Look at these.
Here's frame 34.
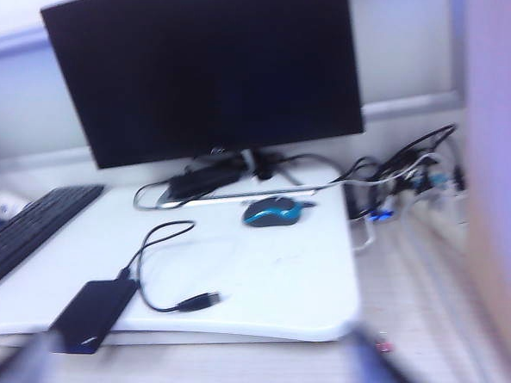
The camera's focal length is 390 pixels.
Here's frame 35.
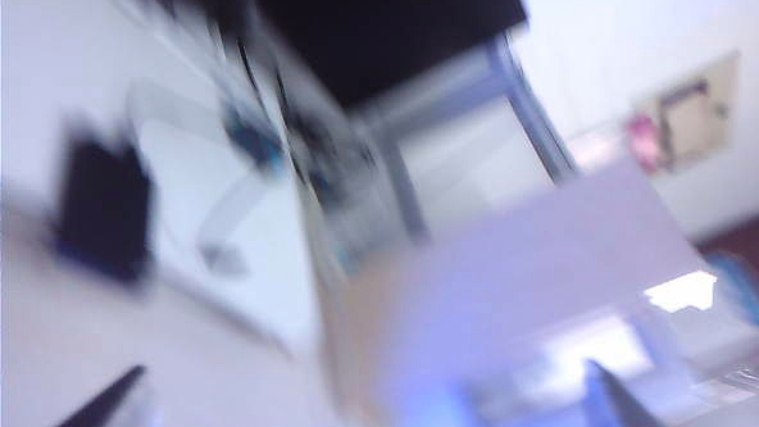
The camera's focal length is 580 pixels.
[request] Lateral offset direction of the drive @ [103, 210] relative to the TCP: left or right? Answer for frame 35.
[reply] left
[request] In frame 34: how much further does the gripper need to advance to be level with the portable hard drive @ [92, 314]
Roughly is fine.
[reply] 26 centimeters
